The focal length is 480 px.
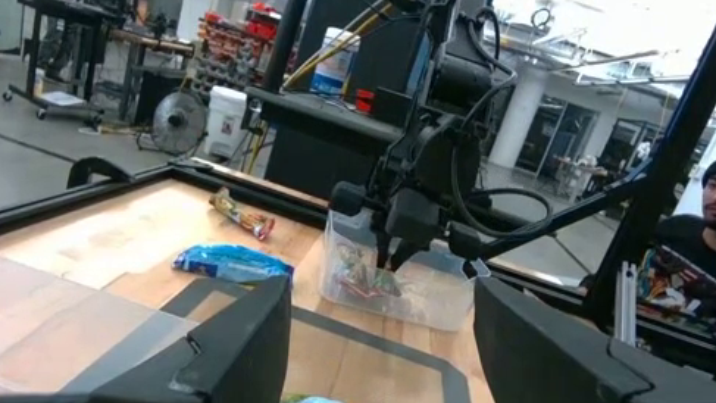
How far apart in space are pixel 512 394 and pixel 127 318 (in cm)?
40.6

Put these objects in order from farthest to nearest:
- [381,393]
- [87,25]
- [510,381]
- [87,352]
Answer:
[87,25], [381,393], [87,352], [510,381]

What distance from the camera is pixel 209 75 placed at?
150.30 inches

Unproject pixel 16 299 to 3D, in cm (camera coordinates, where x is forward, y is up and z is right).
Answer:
(39.0, -8.3, -29.1)

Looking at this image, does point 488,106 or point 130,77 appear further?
point 130,77

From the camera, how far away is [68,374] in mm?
332

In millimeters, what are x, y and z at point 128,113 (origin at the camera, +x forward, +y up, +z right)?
(3724, 696, -1828)

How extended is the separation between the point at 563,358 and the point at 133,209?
0.68 m

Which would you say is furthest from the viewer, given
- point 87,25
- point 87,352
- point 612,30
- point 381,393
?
point 612,30

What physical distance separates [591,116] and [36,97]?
180.49 inches

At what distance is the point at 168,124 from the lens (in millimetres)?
3421

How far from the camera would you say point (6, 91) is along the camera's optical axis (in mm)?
3338

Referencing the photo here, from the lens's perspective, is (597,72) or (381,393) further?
(597,72)

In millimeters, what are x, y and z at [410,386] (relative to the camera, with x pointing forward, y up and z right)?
(458, -179, 51)

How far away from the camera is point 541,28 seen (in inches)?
176.53

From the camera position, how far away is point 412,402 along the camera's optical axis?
0.44 meters

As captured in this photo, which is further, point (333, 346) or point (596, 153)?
point (596, 153)

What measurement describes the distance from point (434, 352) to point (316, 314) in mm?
137

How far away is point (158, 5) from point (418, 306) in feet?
15.05

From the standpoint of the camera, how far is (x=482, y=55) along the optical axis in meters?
0.48

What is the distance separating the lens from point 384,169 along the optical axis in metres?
0.56

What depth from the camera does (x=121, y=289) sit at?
18.43 inches

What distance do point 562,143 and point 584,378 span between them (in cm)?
474.7
